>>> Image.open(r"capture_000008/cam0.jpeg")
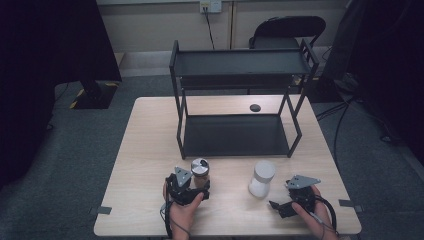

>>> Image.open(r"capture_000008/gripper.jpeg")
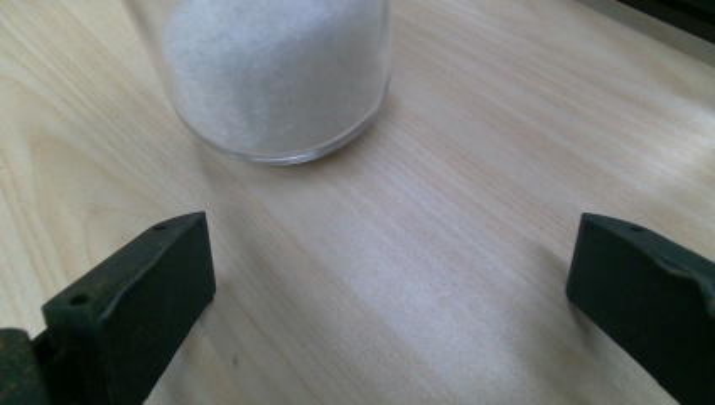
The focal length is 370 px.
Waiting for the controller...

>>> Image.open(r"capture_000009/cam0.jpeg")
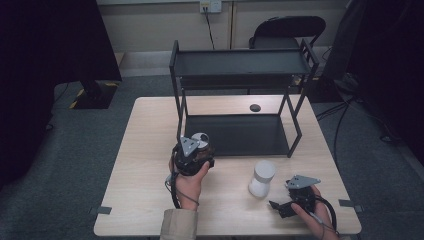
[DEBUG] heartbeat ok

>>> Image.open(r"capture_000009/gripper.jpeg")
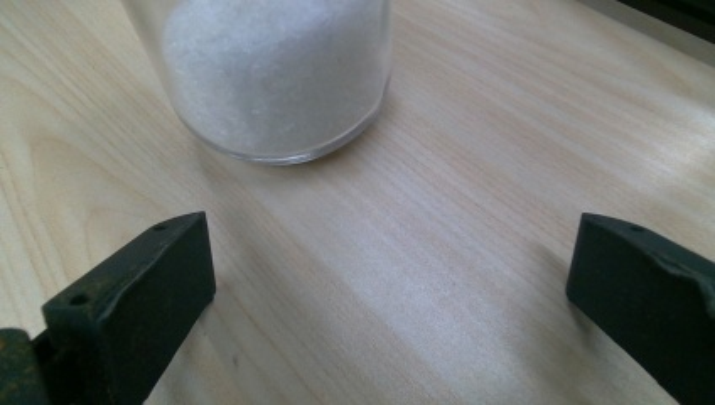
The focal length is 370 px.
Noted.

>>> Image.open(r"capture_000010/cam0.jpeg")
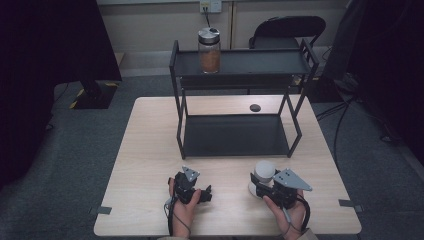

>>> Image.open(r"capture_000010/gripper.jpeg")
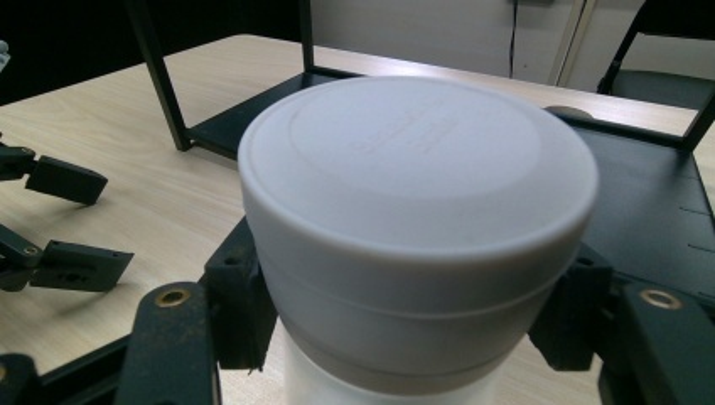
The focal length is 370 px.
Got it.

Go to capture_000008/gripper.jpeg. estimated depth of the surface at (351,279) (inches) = 4.6
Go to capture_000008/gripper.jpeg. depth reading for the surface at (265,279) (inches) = 4.6
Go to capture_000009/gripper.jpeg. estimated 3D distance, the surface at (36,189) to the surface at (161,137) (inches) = 1.9
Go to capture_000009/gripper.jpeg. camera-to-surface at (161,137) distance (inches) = 5.8
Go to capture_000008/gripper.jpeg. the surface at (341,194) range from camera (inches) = 5.2
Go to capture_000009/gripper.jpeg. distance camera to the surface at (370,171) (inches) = 5.4
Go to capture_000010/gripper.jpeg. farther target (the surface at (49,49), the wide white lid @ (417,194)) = surface at (49,49)
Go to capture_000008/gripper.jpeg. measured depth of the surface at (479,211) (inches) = 5.0
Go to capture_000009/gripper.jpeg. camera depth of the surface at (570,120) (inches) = 5.7
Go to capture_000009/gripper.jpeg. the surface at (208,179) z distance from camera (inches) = 5.4
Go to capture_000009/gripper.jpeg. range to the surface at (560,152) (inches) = 5.5
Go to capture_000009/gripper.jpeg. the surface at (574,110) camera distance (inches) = 5.8
